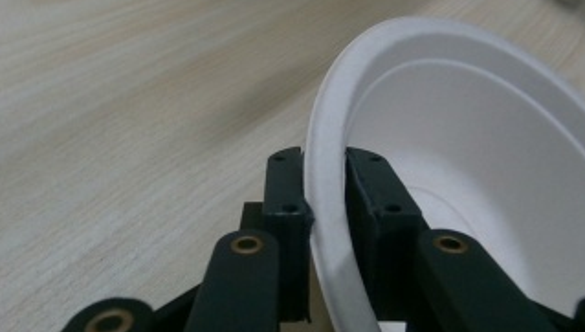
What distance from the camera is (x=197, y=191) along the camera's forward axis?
5.10 inches

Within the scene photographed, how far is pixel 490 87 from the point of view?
0.530ft

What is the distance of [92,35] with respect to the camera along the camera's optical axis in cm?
14.7

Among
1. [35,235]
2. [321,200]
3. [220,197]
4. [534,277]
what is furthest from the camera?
[534,277]

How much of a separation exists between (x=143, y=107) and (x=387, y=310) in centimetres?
10.5

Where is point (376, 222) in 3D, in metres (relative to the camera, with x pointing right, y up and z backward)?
(0.016, -0.010, -0.074)

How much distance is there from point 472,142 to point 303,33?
0.088m

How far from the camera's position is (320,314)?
11.4 centimetres

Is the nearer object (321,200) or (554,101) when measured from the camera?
(321,200)

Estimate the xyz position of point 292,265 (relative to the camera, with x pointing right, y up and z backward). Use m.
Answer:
(0.000, -0.019, -0.077)

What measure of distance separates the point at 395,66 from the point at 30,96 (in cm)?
12.2

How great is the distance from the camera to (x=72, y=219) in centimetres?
11.4

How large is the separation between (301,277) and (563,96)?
0.470 ft

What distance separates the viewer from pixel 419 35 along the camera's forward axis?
135 millimetres

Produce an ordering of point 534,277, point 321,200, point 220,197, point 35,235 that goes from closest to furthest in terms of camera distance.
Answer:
point 321,200 < point 35,235 < point 220,197 < point 534,277

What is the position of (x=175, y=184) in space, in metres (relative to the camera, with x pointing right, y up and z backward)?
(-0.038, -0.006, -0.129)

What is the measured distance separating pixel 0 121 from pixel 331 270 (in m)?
0.112

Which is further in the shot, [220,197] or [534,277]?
[534,277]

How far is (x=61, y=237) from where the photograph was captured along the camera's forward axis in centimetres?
11.1

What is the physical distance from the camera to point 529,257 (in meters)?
0.160

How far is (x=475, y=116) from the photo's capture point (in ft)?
0.539

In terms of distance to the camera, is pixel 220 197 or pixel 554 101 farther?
pixel 554 101

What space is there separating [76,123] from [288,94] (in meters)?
0.078
